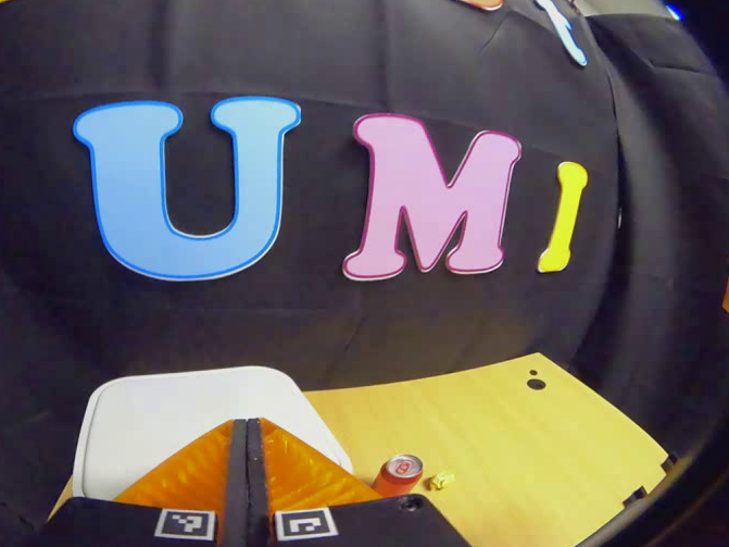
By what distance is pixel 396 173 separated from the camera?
0.544 meters

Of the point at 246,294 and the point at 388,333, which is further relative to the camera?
the point at 388,333

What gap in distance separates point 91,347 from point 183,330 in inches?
7.75

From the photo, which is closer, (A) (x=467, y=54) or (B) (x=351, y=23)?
(B) (x=351, y=23)

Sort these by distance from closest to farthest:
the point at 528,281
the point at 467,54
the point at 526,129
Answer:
the point at 467,54
the point at 526,129
the point at 528,281

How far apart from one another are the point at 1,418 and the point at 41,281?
0.417m

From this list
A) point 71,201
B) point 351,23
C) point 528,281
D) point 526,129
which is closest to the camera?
point 71,201

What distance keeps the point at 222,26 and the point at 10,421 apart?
0.977 metres

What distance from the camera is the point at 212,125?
406 millimetres

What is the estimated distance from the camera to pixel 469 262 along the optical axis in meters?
0.676

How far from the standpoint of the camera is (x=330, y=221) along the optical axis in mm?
539

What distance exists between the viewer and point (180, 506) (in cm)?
7.1

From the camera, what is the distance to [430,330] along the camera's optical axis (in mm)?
740

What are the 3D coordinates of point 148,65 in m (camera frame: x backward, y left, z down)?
(-0.331, 0.271, -0.334)

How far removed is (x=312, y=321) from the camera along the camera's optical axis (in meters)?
0.621

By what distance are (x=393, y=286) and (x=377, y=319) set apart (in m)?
0.081

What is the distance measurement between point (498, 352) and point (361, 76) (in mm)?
779

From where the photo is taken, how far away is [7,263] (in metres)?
0.349

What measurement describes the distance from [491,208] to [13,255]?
0.877 meters

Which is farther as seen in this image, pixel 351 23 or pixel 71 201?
pixel 351 23

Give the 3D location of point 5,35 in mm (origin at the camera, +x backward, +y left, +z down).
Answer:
(-182, 504, -444)

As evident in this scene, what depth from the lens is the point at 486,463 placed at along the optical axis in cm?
54.8

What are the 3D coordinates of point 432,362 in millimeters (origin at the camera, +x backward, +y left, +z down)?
(-801, -174, 235)
